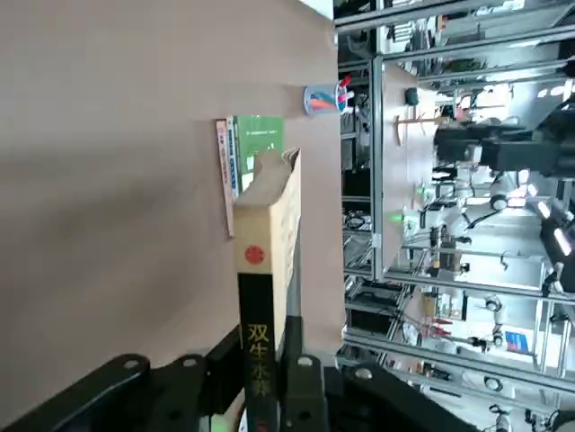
**Question:** How much distance separates the camera from the surface at (291,170)? Reply in plain English.
**Answer:** The camera is separated from the surface at (291,170) by 131 millimeters.

**Question:** How far does the surface at (30,381) lie from the point of view of this shot? Reply in plain English.
**Answer:** The surface at (30,381) lies at roughly 400 millimeters from the camera.

**Question:** Camera-to-surface at (31,24) range? Reply in plain English.
**Answer:** Measured from the camera, the surface at (31,24) is 381 millimeters away.

**Question:** Find the distance between the surface at (190,355) and the camera. Reply in plain English.
**Answer:** The range from the camera to the surface at (190,355) is 113 millimeters.

**Question:** Estimate, in the real 3D scene, the distance from the surface at (405,158) to the surface at (31,24). Reply in plain English.
**Answer:** Measured in 3D, the distance from the surface at (405,158) to the surface at (31,24) is 2286 millimeters.

